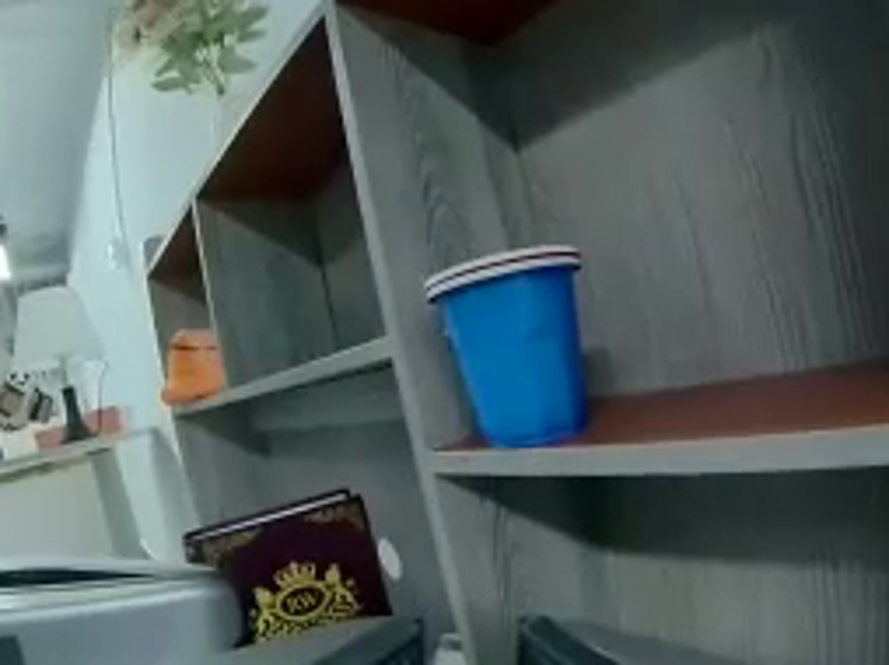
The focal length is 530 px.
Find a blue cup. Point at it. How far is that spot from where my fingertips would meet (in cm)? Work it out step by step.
Where the fingertips would meet: at (444, 623), depth ≈ 10.7 cm
Blue cup: at (516, 341), depth ≈ 22.7 cm
Ahead = object depth − fingertip depth = 22.7 − 10.7 = 12.0 cm
Right of the fingertips ≈ 2.4 cm
Down from the fingertips ≈ -6.8 cm
Total distance = √(ahead² + right² + down²) = √(12.0² + 2.4² + (-6.8)²) = 14.0 cm
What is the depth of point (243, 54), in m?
0.564
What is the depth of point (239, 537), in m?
0.421
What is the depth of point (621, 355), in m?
0.334
